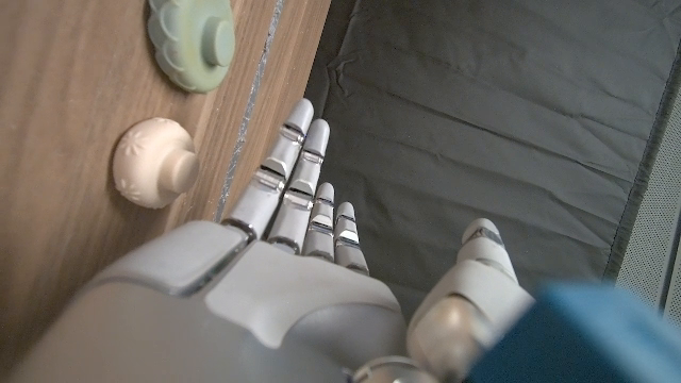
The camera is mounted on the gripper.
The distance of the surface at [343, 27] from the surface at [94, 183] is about 55.6cm.
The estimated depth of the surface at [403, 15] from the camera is 53.7cm.
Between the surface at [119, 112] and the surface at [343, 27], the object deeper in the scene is the surface at [343, 27].
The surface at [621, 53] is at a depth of 55.1cm.
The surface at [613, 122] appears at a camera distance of 55.4cm.
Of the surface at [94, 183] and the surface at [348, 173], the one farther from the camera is the surface at [348, 173].
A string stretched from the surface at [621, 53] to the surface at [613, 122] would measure 14.7cm.
